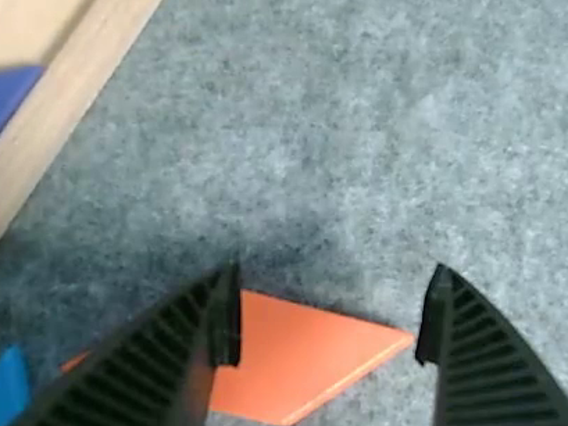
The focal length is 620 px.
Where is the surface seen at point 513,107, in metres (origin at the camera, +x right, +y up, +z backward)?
(0.061, 0.028, -0.165)

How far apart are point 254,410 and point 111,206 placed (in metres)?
0.055

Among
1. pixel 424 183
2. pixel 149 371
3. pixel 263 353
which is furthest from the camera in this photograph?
pixel 424 183

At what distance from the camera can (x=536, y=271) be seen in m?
0.160

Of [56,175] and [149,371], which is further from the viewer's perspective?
[56,175]

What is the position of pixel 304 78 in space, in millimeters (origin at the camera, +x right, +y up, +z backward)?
(5, 34, -155)

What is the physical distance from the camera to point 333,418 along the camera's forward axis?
14.6 centimetres

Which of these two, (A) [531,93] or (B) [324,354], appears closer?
(B) [324,354]

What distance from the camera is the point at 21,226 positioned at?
0.138m

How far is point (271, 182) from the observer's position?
0.150m

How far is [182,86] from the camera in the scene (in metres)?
0.149

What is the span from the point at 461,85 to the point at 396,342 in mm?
69

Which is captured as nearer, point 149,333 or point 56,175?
point 149,333

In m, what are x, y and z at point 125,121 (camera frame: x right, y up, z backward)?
(-0.037, 0.021, -0.146)

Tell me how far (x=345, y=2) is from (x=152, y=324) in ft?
0.330

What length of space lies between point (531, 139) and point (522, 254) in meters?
0.031

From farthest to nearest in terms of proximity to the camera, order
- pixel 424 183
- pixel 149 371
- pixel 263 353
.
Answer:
pixel 424 183, pixel 263 353, pixel 149 371

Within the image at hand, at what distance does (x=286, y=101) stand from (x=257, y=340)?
58mm

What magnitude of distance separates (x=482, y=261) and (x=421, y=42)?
59mm

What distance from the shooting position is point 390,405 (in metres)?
0.148

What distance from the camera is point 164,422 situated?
86 mm

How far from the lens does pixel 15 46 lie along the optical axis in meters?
0.140

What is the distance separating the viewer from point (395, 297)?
15.2 cm
